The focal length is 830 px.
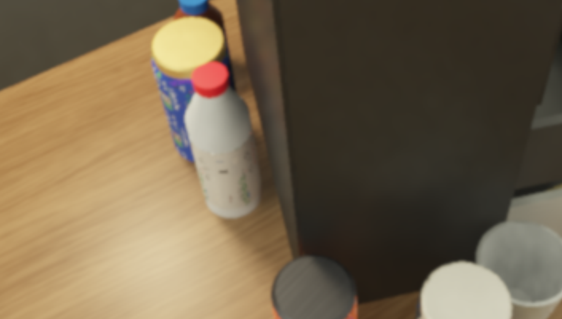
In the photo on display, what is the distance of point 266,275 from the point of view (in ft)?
2.595

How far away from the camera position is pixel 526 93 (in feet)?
1.842

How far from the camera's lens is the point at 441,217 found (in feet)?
2.202

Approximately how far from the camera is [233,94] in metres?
0.726

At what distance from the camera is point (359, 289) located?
0.742 m

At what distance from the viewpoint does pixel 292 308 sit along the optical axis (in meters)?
0.635

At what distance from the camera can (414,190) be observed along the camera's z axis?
2.070ft

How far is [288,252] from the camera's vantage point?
80.3 cm
